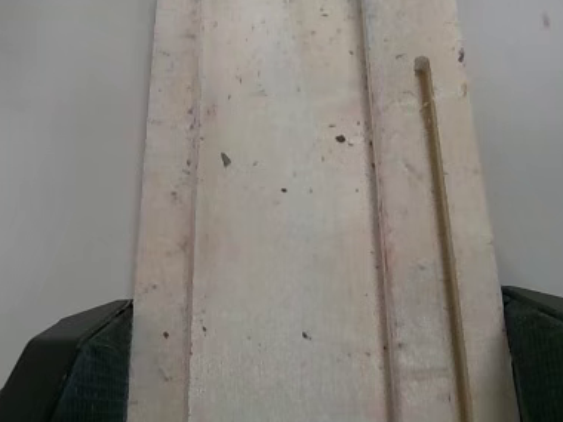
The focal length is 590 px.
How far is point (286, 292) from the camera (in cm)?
10.2
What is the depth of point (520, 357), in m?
0.09
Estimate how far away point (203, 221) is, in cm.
10.7
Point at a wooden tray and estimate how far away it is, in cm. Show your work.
Position in the image: (319, 287)
Opposite edges: (137, 288), (497, 288)
Size in pixels = 497 - 137 = 360 px
True size ~ 6.1 cm
Depth = focal length * true size / size in pixels = 590 * 6.1 / 360 = 10.0 cm
